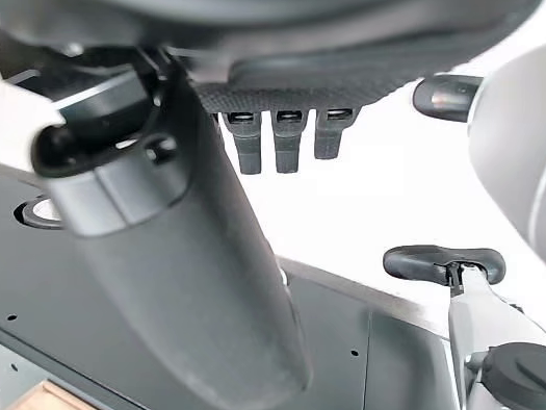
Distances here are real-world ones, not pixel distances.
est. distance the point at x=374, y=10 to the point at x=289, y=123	99 millimeters
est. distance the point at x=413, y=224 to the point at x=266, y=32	599 millimeters
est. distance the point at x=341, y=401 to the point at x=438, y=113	431 millimeters
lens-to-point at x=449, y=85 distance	497 millimeters
